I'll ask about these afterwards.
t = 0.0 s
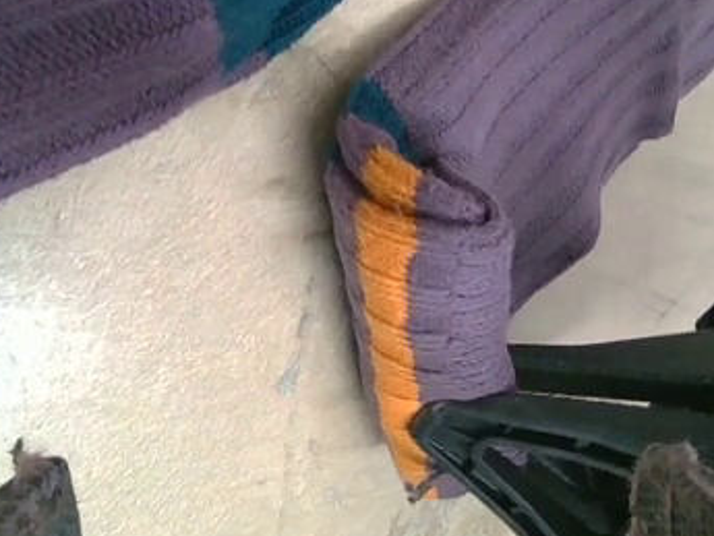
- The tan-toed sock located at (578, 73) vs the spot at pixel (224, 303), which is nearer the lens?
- The spot at pixel (224, 303).
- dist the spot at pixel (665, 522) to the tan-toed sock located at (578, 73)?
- 12.4 cm.
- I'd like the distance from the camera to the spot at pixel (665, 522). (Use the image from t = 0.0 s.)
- 8.9 cm.
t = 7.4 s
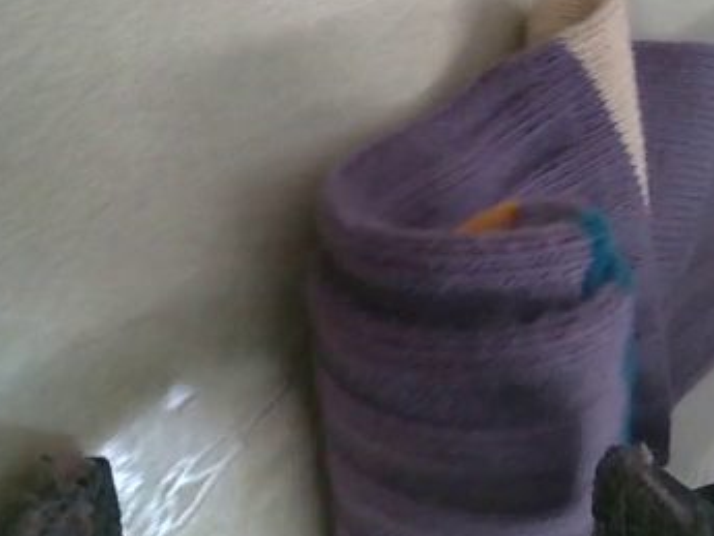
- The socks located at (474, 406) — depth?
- 10.3 cm.
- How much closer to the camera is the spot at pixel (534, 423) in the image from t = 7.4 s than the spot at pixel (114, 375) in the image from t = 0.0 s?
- 2.6 cm.
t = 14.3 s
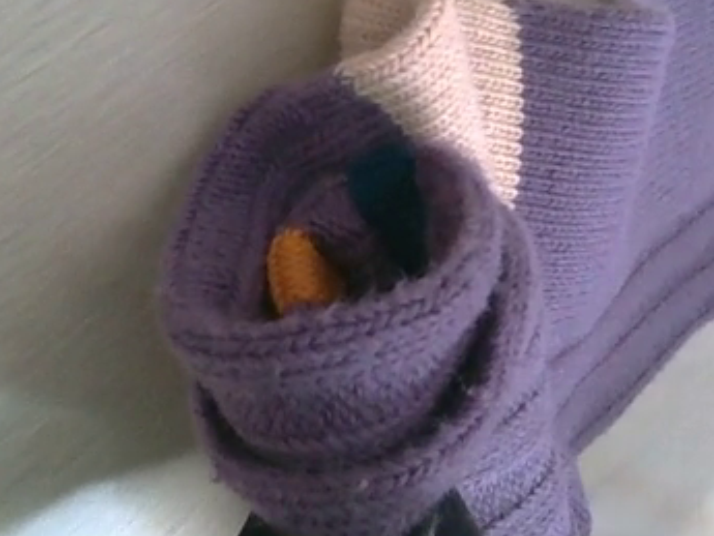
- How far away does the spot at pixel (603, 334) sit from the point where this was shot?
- 15.0 cm.
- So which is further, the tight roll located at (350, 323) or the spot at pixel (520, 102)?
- The spot at pixel (520, 102).
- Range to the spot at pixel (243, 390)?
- 7.2 cm.
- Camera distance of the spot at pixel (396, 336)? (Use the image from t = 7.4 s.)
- 10.1 cm.
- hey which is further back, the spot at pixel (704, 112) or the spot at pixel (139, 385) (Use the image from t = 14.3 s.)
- The spot at pixel (704, 112).
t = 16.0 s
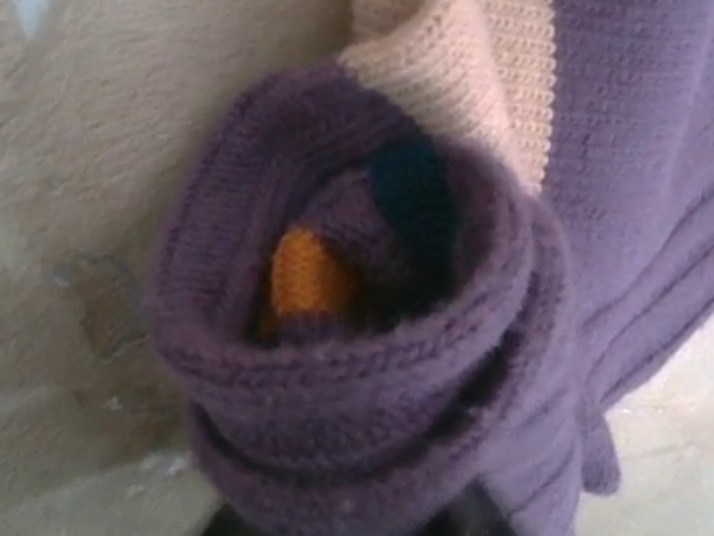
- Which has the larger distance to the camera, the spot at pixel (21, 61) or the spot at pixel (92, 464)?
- The spot at pixel (92, 464).
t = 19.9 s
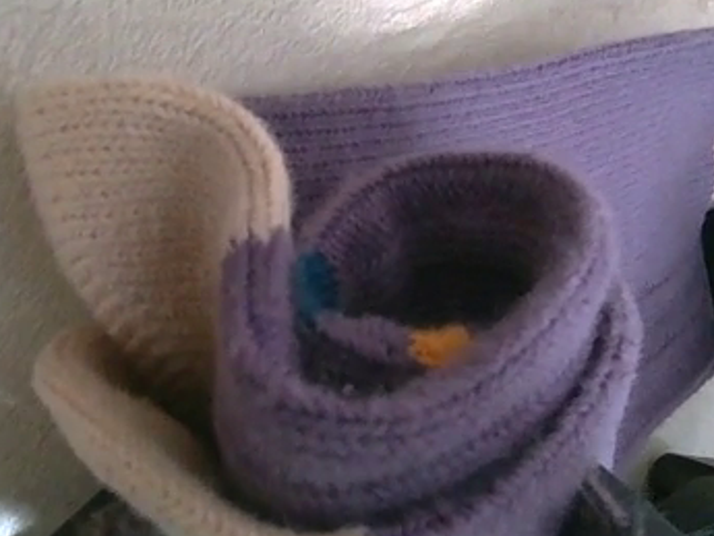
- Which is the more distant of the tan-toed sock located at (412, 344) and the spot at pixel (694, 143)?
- The spot at pixel (694, 143).
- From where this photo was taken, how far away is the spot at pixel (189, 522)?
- 6.5 cm.
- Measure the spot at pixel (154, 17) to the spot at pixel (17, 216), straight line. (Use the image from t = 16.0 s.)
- 2.4 cm.
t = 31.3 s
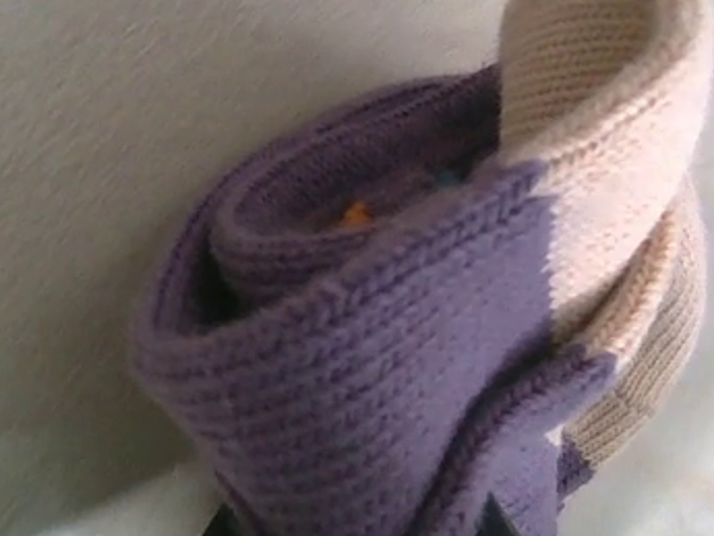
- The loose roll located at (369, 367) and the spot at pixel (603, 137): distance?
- 3.1 cm.
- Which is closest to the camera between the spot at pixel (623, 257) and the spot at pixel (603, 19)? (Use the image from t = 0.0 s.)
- The spot at pixel (603, 19).
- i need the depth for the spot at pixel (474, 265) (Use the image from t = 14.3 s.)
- 7.8 cm.
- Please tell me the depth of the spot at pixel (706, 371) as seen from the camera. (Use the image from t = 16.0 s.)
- 20.6 cm.
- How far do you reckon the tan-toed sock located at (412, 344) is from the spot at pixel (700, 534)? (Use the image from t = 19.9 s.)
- 10.5 cm.
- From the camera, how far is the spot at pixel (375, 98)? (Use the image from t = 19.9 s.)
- 10.3 cm.
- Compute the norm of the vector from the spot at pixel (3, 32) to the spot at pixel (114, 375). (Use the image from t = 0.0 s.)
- 6.3 cm.
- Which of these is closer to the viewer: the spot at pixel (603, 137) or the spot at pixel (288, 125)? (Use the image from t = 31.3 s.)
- The spot at pixel (603, 137).
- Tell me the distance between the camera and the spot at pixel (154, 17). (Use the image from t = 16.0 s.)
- 8.1 cm.
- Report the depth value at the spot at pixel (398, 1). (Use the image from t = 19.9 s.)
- 11.1 cm.
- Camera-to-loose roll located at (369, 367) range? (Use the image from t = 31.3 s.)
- 6.4 cm.
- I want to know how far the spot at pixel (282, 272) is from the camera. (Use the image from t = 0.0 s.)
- 15.2 cm.
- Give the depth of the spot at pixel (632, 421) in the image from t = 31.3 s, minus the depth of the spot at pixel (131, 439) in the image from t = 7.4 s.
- 3.4 cm.
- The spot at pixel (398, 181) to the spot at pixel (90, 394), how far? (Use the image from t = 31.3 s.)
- 4.5 cm.
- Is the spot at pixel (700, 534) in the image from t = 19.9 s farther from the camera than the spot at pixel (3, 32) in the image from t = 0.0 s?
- Yes.
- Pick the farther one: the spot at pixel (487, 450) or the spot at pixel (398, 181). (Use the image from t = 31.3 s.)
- The spot at pixel (398, 181).
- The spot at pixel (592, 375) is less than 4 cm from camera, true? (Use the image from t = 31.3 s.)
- No.
